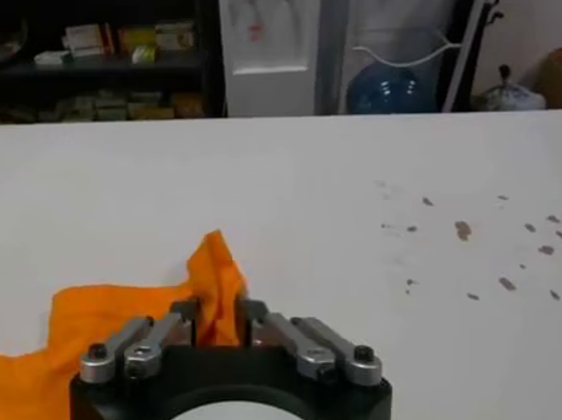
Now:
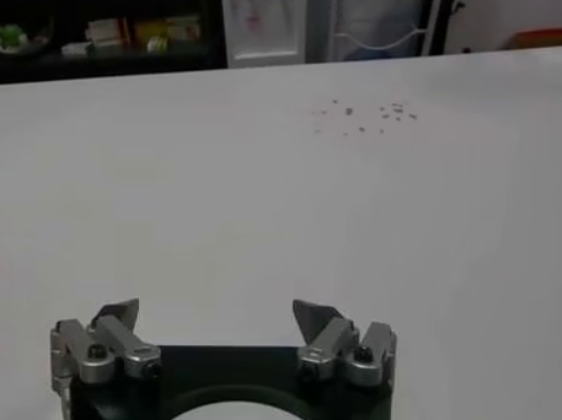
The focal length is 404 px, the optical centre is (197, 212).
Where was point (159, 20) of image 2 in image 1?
[147, 26]
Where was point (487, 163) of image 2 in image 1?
out of view
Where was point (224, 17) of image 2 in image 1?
[222, 26]
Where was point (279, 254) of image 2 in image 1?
out of view
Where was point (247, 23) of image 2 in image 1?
[249, 34]
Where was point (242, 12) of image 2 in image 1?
[243, 20]
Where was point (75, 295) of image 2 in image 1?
out of view
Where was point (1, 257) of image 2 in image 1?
out of view
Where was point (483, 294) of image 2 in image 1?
out of view
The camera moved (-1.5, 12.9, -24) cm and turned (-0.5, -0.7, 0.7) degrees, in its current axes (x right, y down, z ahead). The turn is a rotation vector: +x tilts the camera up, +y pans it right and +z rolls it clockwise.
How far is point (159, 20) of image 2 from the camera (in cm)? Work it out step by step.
Match in image 1: (147, 26)
Lens distortion: small
With the camera's turn undone = (147, 26) rotated by (0.5, 0.7, -0.7) degrees = (150, 23)
Shift in x = 150 - 159 = -9 px, too small to triangulate
Estimated depth ≈ 181.6 cm
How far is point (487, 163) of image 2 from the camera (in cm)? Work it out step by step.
Match in image 1: out of view, so can't triangulate
Estimated depth ≈ 37.8 cm
